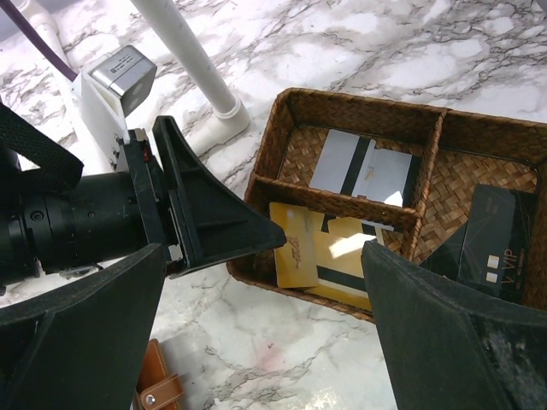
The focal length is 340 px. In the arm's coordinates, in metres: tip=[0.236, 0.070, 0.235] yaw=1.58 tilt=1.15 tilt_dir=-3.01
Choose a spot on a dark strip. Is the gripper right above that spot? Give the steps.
Dark strip: pixel (326, 273)
Going straight down, the gripper lands at: (323, 278)
Offset right in the picture ≈ 0.003 m
Offset up in the picture ≈ 0.005 m
Picture right, in the arm's axes = (cos(yaw), sin(yaw)) = (cos(1.58), sin(1.58)) = (-0.009, 1.000)
Picture up, in the arm's axes = (-sin(yaw), cos(yaw)) = (-1.000, -0.009)
Move = offset right · picture right + offset up · picture up = 0.003 · (-0.009, 1.000) + 0.005 · (-1.000, -0.009) = (-0.005, 0.003) m
Target = tip + move = (0.236, 0.070) + (-0.005, 0.003) = (0.231, 0.073) m
Distance to move = √((-0.005)² + 0.003²) = 0.006 m
Lined up (within 0.02 m)? 0.006 < 0.02, so yes
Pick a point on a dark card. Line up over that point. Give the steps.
Dark card: pixel (498, 234)
Going straight down, the gripper lands at: (323, 278)
Offset right in the picture ≈ 0.171 m
Offset up in the picture ≈ 0.037 m
Picture right, in the arm's axes = (cos(yaw), sin(yaw)) = (cos(1.58), sin(1.58)) = (-0.009, 1.000)
Picture up, in the arm's axes = (-sin(yaw), cos(yaw)) = (-1.000, -0.009)
Move = offset right · picture right + offset up · picture up = 0.171 · (-0.009, 1.000) + 0.037 · (-1.000, -0.009) = (-0.039, 0.171) m
Target = tip + move = (0.236, 0.070) + (-0.039, 0.171) = (0.197, 0.241) m
Distance to move = √((-0.039)² + 0.171²) = 0.175 m
Already lined up (within 0.02 m)? 0.175 ≥ 0.02, so no
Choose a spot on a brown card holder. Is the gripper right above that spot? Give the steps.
Brown card holder: pixel (160, 390)
Going straight down, the gripper lands at: (323, 278)
Offset right in the picture ≈ -0.155 m
Offset up in the picture ≈ -0.106 m
Picture right, in the arm's axes = (cos(yaw), sin(yaw)) = (cos(1.58), sin(1.58)) = (-0.009, 1.000)
Picture up, in the arm's axes = (-sin(yaw), cos(yaw)) = (-1.000, -0.009)
Move = offset right · picture right + offset up · picture up = -0.155 · (-0.009, 1.000) + (-0.106) · (-1.000, -0.009) = (0.107, -0.154) m
Target = tip + move = (0.236, 0.070) + (0.107, -0.154) = (0.343, -0.084) m
Distance to move = √(0.107² + (-0.154)²) = 0.188 m
Lined up (within 0.02 m)? 0.188 ≥ 0.02, so no
